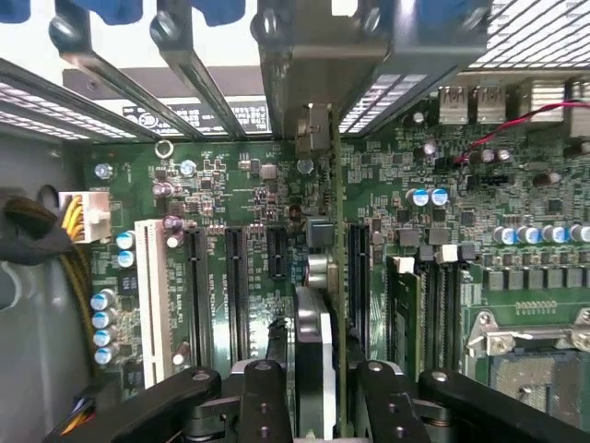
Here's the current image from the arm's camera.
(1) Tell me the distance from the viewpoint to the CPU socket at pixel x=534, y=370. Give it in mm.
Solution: 190 mm
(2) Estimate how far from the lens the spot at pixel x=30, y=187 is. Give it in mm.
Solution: 151 mm
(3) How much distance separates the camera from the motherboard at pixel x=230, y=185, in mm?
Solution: 181 mm
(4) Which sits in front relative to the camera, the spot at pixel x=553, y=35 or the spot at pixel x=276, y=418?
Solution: The spot at pixel x=276, y=418
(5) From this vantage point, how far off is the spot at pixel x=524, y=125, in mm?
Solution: 165 mm
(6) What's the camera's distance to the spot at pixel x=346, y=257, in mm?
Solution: 183 mm
